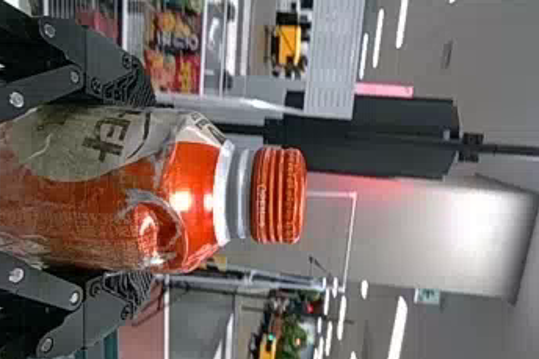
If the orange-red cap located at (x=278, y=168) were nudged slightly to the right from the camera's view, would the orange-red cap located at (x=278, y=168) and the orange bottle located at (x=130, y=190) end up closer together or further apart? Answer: further apart
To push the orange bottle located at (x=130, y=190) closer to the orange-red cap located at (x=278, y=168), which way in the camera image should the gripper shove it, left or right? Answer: right
